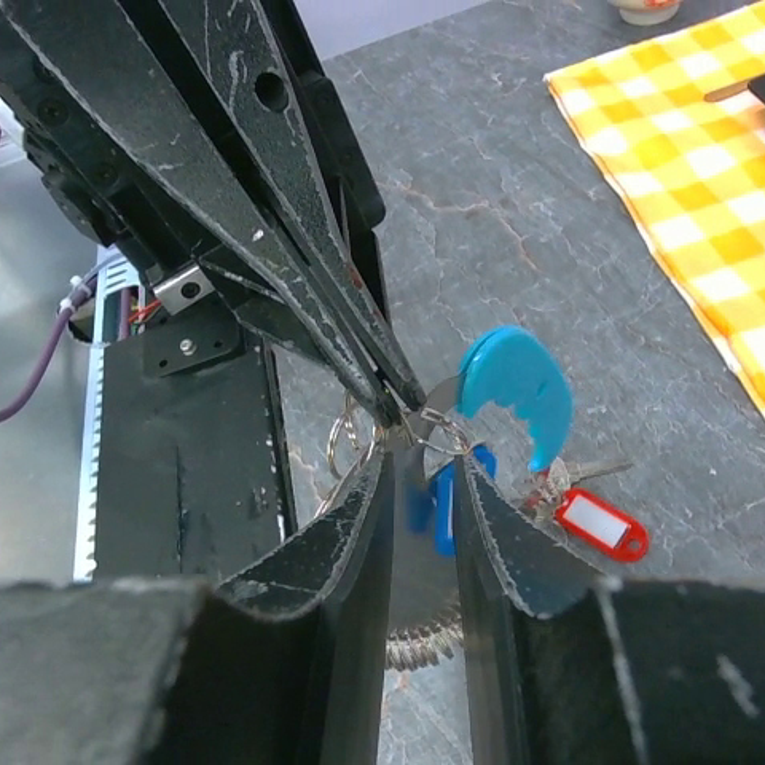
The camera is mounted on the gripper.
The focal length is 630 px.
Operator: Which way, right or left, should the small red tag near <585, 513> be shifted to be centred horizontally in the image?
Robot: left
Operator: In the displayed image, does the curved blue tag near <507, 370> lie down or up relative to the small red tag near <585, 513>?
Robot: up
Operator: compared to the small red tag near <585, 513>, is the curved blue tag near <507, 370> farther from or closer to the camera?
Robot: closer
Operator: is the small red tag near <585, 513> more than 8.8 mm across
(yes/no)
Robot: yes
